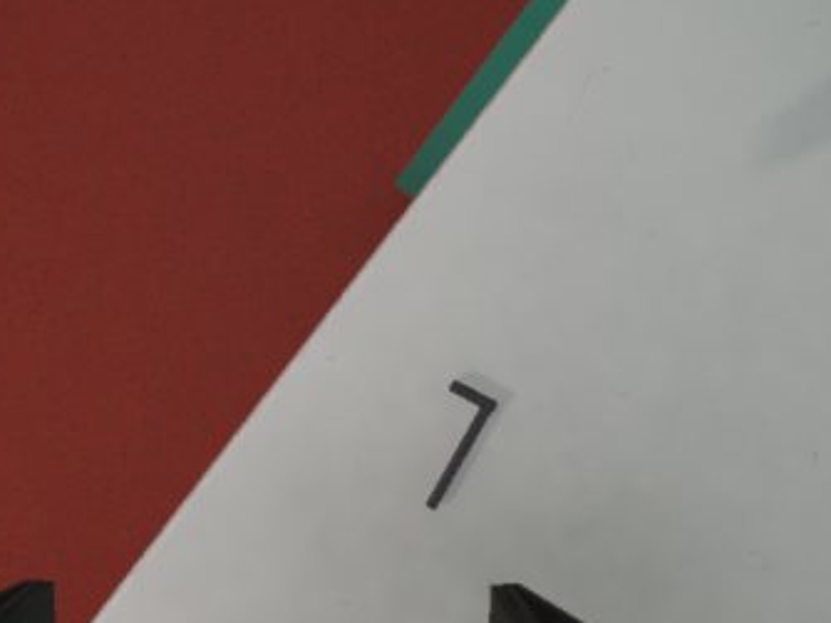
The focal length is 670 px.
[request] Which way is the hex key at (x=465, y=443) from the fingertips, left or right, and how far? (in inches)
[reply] For the hex key at (x=465, y=443): 2 in right.
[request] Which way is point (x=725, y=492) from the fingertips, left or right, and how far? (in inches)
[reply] For point (x=725, y=492): 5 in right.
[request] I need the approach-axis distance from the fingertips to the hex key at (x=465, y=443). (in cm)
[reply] 8 cm.
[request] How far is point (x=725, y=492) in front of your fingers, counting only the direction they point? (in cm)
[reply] Approx. 9 cm.
